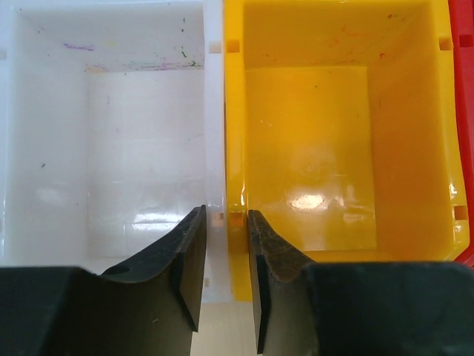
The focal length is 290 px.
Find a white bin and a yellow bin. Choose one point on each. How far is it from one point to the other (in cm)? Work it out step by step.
White bin: at (112, 93), depth ≈ 23.0 cm
Yellow bin: at (343, 151), depth ≈ 22.7 cm
Gap in the image plane ≈ 18.9 cm
Depth gap = 23.0 - 22.7 = 0.3 cm
Total distance = √(gap in the image plane² + depth gap²) = √(18.9² + 0.3²) = 18.9 cm
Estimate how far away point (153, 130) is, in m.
0.229
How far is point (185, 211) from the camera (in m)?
0.220
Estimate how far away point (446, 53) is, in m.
0.157
